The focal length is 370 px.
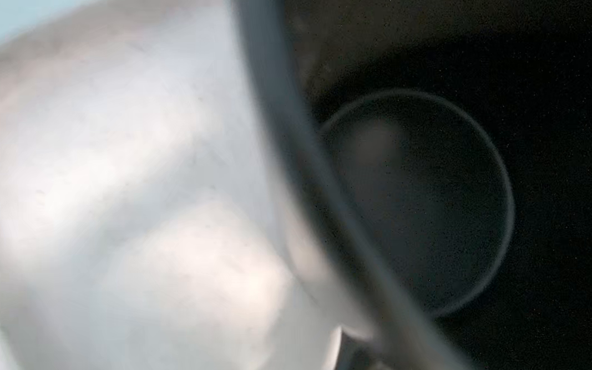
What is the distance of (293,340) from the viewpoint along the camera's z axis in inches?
4.36

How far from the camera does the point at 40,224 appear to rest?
0.121 metres

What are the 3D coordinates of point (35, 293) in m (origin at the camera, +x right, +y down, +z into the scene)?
(-0.075, 0.030, 0.117)

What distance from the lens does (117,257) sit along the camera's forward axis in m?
0.118

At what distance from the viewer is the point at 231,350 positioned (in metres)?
0.111

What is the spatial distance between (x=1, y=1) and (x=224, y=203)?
96 mm

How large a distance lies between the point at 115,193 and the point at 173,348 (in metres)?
0.047

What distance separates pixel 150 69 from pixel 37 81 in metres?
0.033

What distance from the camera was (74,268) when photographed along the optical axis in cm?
11.8

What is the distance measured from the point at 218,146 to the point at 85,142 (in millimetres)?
39

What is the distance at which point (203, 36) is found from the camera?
0.134m

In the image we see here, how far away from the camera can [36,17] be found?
13.9 centimetres

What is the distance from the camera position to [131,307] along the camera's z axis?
114 mm

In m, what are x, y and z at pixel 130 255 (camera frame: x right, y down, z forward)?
(-0.049, 0.020, 0.118)

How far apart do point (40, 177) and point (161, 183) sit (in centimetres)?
3.5

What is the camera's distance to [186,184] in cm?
12.2

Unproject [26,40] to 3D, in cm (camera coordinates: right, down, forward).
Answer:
(-8.0, -4.0, 12.9)
